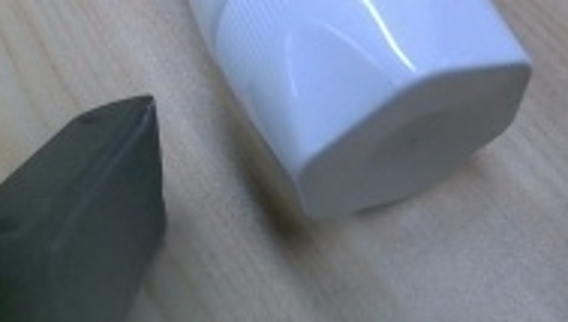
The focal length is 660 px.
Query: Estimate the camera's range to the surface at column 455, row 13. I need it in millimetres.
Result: It's about 80 mm away.
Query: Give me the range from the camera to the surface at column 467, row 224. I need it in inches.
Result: 4.1 in or so.
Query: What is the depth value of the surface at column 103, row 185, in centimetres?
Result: Looks like 7.4 cm.
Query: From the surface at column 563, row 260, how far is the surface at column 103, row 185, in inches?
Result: I'd say 2.8 in.
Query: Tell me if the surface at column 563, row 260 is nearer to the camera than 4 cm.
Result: no
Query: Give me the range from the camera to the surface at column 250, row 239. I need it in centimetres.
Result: 10.8 cm.
